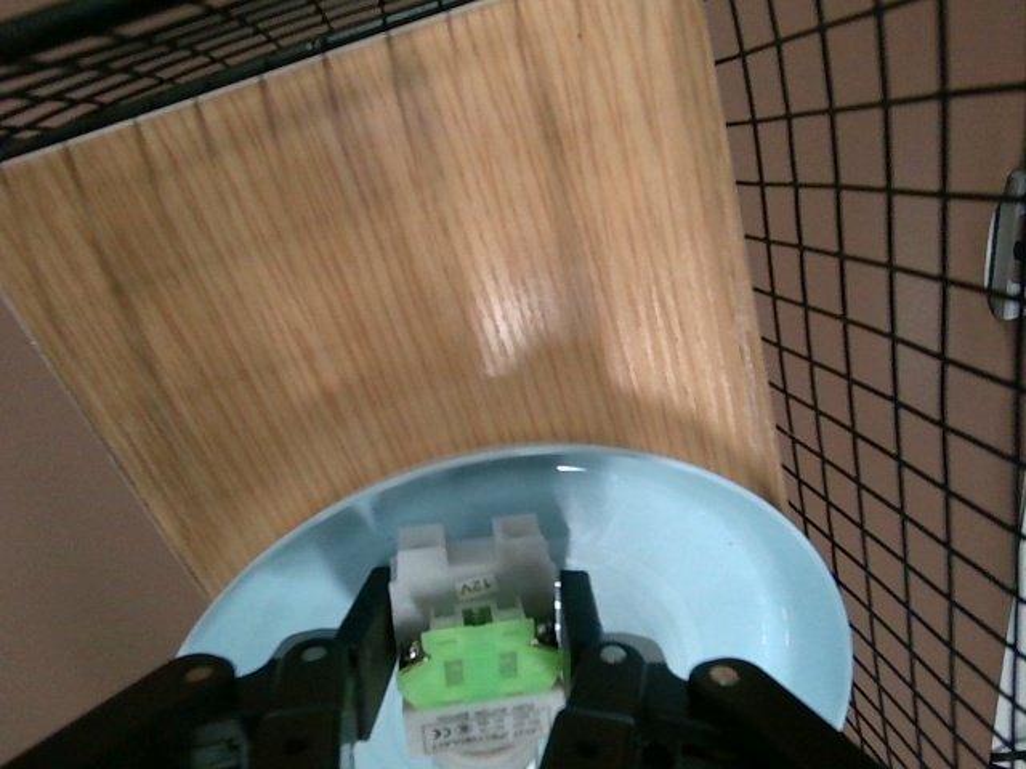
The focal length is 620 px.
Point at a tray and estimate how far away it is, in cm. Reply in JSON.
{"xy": [401, 271], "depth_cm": 13.5}
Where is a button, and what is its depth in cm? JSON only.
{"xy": [480, 668], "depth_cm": 13.1}
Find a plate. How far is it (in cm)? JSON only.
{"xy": [723, 561], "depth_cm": 16.4}
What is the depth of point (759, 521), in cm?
15.4
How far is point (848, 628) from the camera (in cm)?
15.9
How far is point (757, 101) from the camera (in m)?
0.29
